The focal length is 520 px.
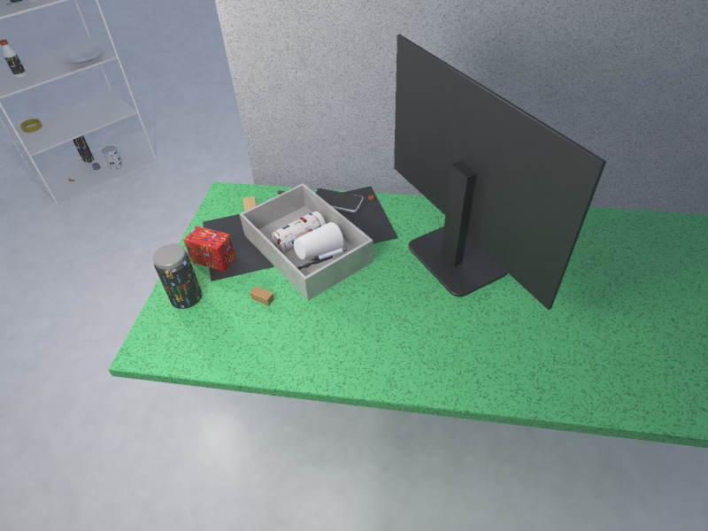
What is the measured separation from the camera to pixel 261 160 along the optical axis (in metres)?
1.895

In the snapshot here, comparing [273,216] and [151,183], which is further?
[151,183]

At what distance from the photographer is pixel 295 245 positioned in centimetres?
128.0

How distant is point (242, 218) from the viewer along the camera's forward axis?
133.5 centimetres

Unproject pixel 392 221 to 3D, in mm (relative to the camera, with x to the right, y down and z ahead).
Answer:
(105, -120, 1417)

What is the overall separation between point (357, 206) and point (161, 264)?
1.842 ft

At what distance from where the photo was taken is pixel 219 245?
4.126 feet

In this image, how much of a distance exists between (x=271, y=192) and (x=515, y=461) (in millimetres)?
1129

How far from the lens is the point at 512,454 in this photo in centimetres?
165.6

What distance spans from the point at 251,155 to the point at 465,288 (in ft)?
3.347

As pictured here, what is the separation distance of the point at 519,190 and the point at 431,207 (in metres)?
0.471

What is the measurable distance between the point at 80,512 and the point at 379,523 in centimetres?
90.6

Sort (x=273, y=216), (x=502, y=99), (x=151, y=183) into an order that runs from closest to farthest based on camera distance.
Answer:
(x=502, y=99)
(x=273, y=216)
(x=151, y=183)

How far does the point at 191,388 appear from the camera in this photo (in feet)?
6.126

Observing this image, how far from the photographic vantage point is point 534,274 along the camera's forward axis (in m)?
1.053

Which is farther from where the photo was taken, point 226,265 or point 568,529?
point 568,529

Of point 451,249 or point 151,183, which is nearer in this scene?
point 451,249

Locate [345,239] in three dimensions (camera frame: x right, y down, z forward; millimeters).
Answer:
(-22, -68, 1362)

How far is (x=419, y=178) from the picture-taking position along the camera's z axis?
131.5 centimetres

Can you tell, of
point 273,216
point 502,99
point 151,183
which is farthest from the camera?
point 151,183

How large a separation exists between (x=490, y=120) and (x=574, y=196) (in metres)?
0.226

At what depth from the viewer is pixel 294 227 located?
131.8 centimetres

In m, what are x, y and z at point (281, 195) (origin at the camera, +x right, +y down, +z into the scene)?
(-0.193, -0.189, 1.392)
